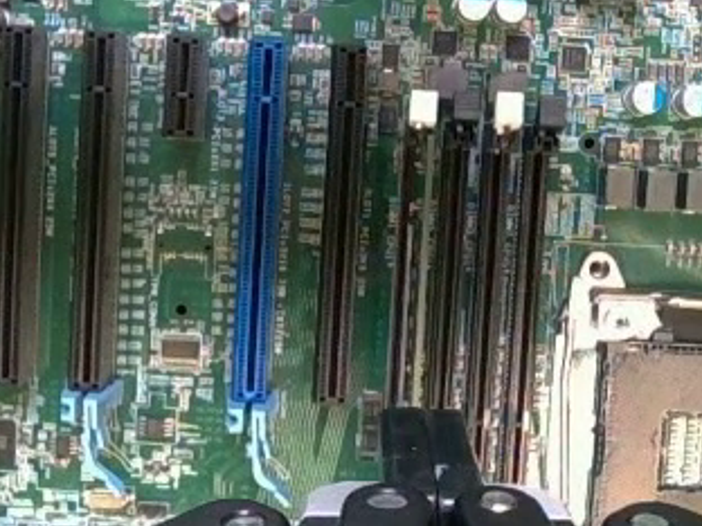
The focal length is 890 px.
Roughly how far is the surface at (165, 127) from the surface at (673, 446) in the actual scene (inches)? No need to be exact. Write numbers in words. Answer: Six inches.
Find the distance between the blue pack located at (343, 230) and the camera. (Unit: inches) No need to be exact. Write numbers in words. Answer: No blue pack in view.
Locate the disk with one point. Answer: Disk not found.
Point to the green main board. Answer: (176, 201)
Camera-to-surface at (10, 118) range (inches)? No need to be exact. Write numbers in words. Answer: Eight inches.
